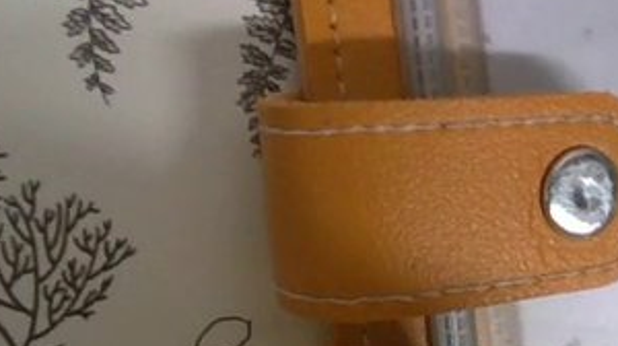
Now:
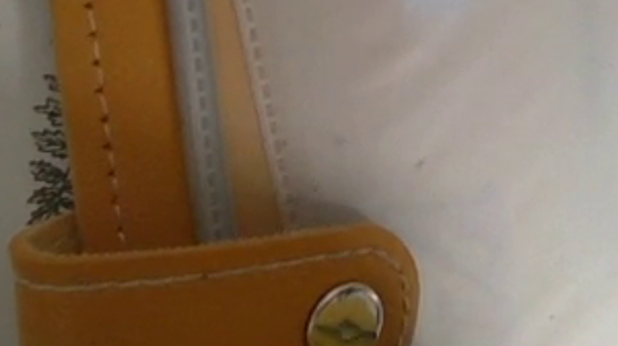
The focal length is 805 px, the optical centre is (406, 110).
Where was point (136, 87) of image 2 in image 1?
out of view
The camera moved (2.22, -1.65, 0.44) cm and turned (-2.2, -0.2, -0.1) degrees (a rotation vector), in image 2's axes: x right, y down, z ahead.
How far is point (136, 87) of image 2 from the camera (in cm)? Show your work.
Same point in image 1: out of view, so can't triangulate
Depth ≈ 8.3 cm
